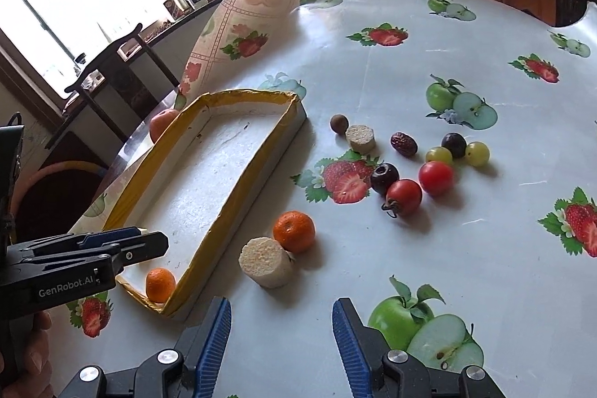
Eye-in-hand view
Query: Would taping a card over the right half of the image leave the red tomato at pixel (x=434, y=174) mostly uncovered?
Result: no
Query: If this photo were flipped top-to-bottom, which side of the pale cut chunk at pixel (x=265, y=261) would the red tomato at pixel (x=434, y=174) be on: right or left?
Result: right
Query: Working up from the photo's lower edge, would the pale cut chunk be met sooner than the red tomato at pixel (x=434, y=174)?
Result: yes
